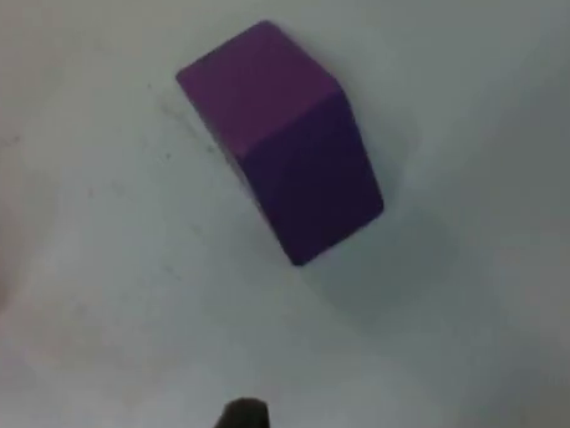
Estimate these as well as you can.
Measured from the camera, point x=95, y=111 is 199 millimeters away.
Checking point x=532, y=276 against the purple block at x=283, y=139, the one with less depth is the purple block at x=283, y=139.
The purple block at x=283, y=139 lies at a distance from point x=388, y=156 of about 45 millimeters.
The camera sees point x=76, y=194 at a depth of 197 millimeters.
By my estimate, point x=472, y=380 is 202 millimeters from the camera.
